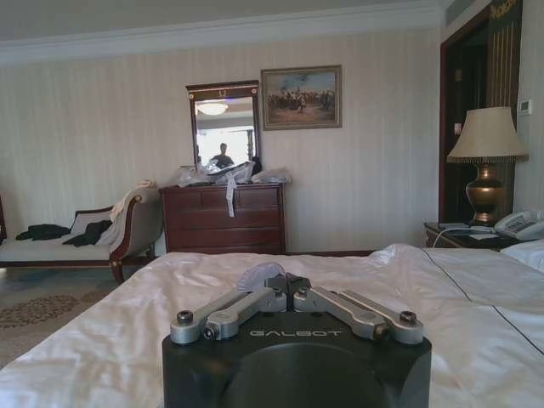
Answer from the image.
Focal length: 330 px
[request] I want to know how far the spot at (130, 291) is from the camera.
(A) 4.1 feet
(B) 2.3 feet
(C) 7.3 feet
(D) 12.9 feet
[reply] (A)
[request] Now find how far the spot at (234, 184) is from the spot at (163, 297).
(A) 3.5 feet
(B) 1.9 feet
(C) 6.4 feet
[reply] (C)
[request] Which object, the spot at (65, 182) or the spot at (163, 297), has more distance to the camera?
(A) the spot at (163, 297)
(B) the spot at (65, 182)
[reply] (B)
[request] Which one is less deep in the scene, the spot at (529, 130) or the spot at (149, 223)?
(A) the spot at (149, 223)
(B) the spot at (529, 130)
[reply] (B)
